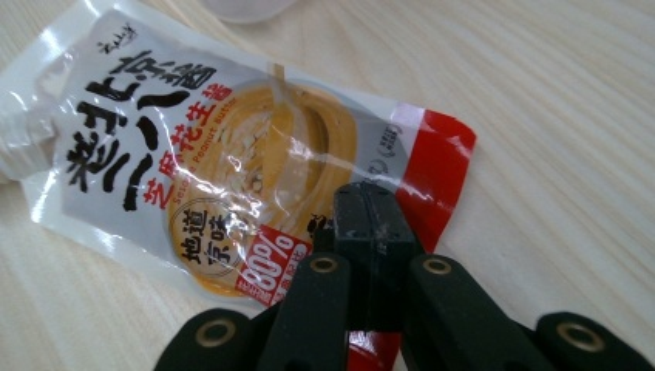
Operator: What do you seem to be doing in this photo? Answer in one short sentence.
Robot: I seem to be reaching for or gripping a sauce pouch lying on the table.
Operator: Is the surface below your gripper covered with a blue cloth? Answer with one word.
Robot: No
Operator: Give me the depth of the surface at [558, 308]. (Unit: cm) Round it. Number only.
Robot: 11
Operator: What's the z-distance of the pouch at pixel [232, 155] from the camera, in cm? Round it. Number only.
Robot: 11
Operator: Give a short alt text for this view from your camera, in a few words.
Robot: Black gripper over a sesame peanut butter pouch
